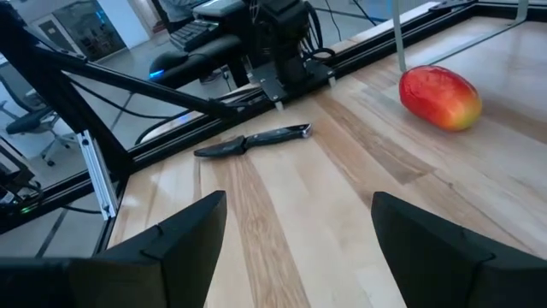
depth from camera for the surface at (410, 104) Somewhere near 338 millimeters.
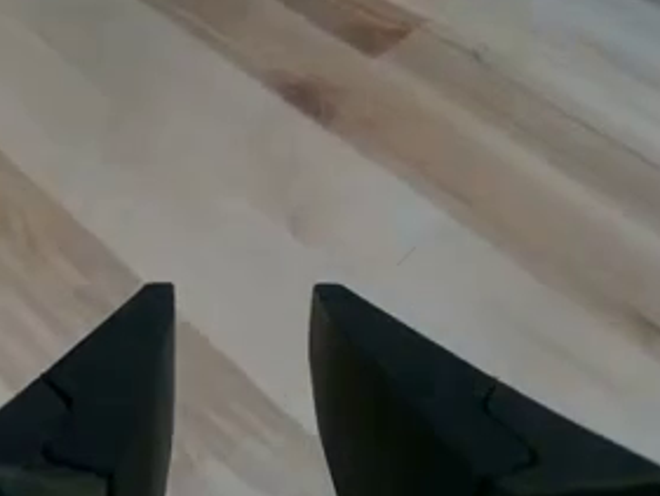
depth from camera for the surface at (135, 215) Somewhere near 215 millimeters.
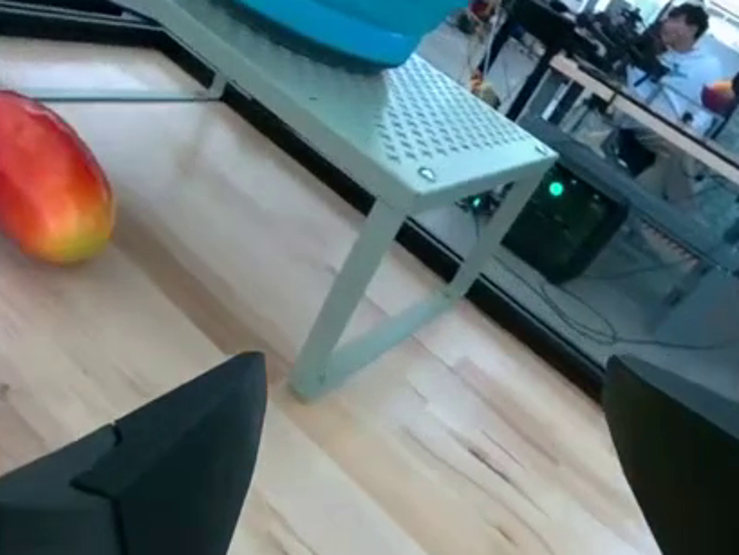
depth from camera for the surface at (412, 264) Somewhere near 489 millimeters.
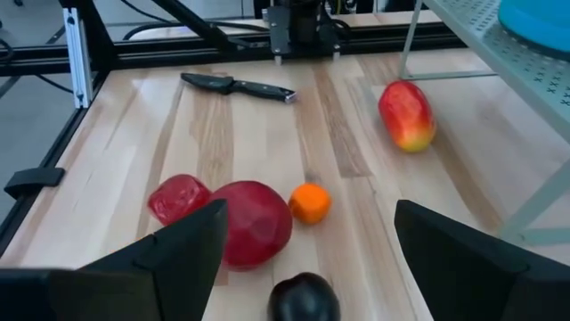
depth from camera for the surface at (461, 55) Somewhere near 537 millimeters.
